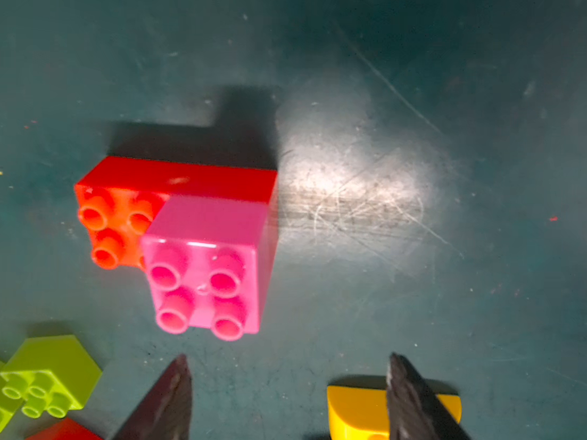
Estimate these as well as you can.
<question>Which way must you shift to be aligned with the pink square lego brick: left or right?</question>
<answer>Left</answer>
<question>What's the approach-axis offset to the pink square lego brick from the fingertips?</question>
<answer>About 1.7 cm</answer>
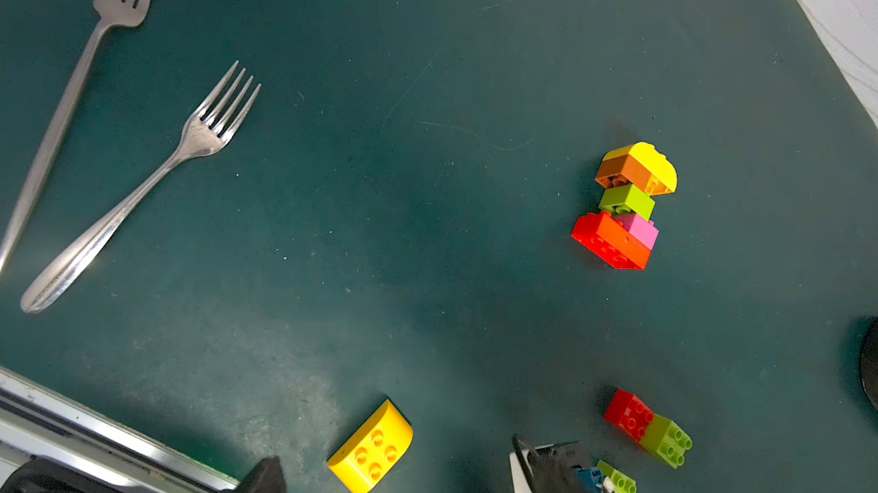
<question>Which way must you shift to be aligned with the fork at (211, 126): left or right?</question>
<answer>Left</answer>
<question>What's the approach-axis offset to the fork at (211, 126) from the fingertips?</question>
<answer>About 20.8 cm</answer>
